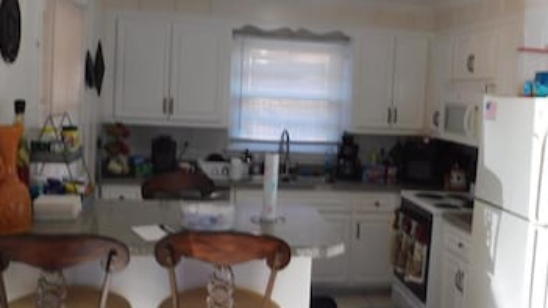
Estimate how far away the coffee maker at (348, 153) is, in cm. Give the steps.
Edges: (350, 132), (347, 180)
True span: about 39.0 cm
Apparent span = sqrt((350 - 347)^2 + (180 - 132)^2) = 48 px
Focal length: about 630 px
Distance = focal length * true span / apparent span = 630 * 39.0 / 48 = 511.9 cm
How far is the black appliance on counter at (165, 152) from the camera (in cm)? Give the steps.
Edges: (163, 134), (163, 173)
True span: about 29.0 cm
Apparent span = 173 - 134 = 39 px
Distance = focal length * true span / apparent span = 630 * 29.0 / 39 = 468.5 cm
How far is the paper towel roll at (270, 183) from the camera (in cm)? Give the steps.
Edges: (272, 152), (268, 221)
True span: about 30.4 cm
Apparent span = sqrt((272 - 268)^2 + (221 - 152)^2) = 69 px
Distance = focal length * true span / apparent span = 630 * 30.4 / 69 = 277.6 cm
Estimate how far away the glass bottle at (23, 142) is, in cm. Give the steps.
Edges: (19, 98), (24, 183)
True span: about 32.9 cm
Apparent span = sqrt((24 - 19)^2 + (183 - 98)^2) = 85 px
Distance = focal length * true span / apparent span = 630 * 32.9 / 85 = 243.8 cm
